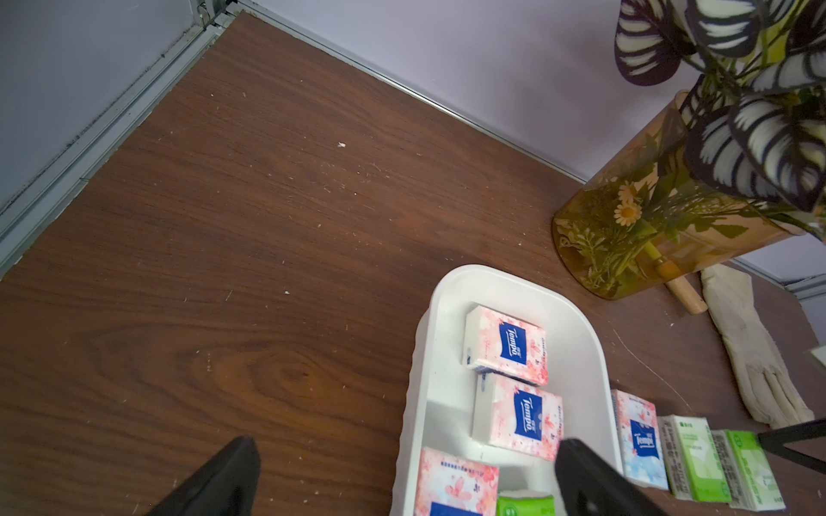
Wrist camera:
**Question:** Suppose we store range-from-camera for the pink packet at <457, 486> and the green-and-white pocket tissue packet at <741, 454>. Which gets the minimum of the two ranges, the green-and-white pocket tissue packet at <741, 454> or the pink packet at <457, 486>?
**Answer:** the pink packet

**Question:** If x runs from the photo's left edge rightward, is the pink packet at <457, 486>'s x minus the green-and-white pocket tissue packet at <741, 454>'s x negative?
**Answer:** yes

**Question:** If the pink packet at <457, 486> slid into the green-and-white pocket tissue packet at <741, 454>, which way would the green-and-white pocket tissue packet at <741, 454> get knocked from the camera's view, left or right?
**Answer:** right

